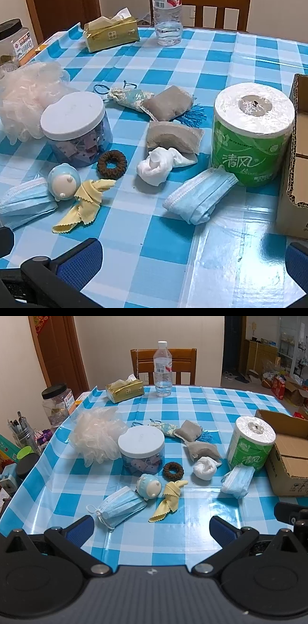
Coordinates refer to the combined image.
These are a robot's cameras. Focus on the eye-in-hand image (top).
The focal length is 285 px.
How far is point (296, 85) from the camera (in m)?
0.396
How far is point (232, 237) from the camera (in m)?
0.327
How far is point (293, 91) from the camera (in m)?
0.397
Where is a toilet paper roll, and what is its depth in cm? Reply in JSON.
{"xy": [251, 132], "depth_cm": 29.8}
